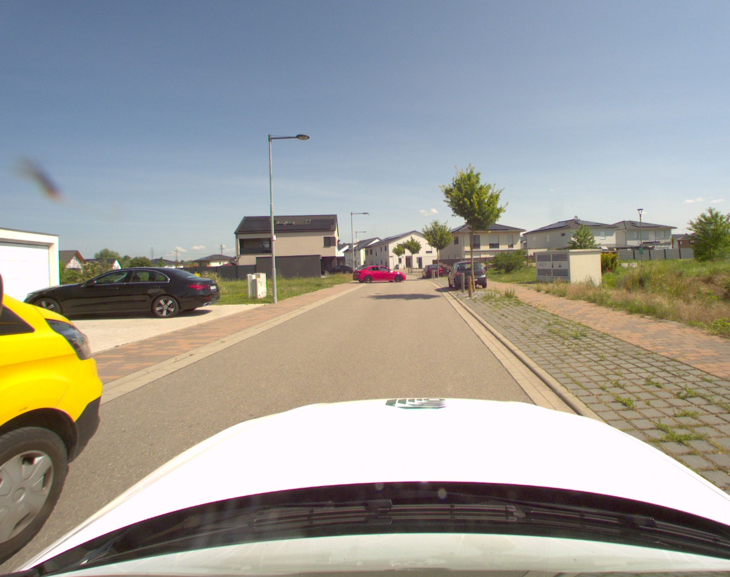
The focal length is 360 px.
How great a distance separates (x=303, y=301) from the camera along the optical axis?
15038 mm

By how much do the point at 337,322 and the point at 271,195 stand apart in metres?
7.15

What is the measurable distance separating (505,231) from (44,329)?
56.9m

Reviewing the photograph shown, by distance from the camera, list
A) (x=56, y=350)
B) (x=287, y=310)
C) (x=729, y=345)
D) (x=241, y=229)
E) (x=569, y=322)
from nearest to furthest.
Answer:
(x=56, y=350) < (x=729, y=345) < (x=569, y=322) < (x=287, y=310) < (x=241, y=229)

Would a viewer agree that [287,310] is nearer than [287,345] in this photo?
No

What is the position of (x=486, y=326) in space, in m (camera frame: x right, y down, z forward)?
(2.77, 0.85, 8.09)

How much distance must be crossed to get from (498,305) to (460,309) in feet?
3.96

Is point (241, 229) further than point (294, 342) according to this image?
Yes

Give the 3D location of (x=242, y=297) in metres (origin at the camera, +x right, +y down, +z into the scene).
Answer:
(-5.31, 0.35, 16.87)

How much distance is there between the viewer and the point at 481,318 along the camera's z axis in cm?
920

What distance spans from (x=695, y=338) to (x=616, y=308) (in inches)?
137

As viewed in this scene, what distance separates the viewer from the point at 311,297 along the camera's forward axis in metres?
16.6

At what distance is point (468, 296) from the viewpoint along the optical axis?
1451 centimetres

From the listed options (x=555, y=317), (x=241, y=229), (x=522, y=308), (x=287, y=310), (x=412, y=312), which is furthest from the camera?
(x=241, y=229)

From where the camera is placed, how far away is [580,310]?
9012mm

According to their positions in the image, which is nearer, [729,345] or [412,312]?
[729,345]

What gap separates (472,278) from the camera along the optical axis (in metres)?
15.5

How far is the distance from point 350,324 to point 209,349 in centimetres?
324

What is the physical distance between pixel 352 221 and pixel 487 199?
21.2m

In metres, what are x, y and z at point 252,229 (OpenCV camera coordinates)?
(-15.49, -8.25, 52.70)

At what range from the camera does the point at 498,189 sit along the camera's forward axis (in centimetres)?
1429

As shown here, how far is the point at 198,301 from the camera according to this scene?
37.5ft

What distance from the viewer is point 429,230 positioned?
113 feet
